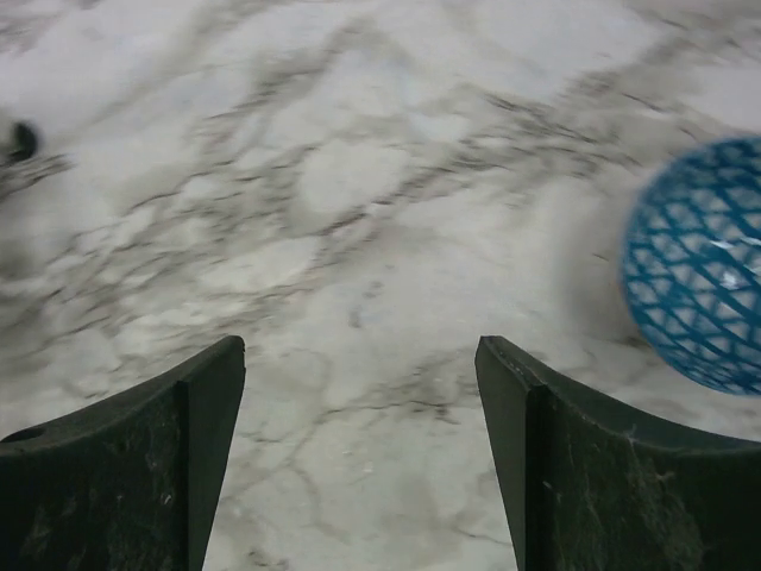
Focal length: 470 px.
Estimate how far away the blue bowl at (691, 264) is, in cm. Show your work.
Actual size ≈ 10.3 cm
Opposite edges: (690, 152), (690, 378)
Size in pixels = 378 - 152 = 226 px
Distance from the camera = focal length · actual size / size in pixels = 470 · 10.3 / 226 = 21.4 cm
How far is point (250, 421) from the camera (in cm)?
27.4
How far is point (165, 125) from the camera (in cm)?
28.4
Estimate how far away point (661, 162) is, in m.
0.27
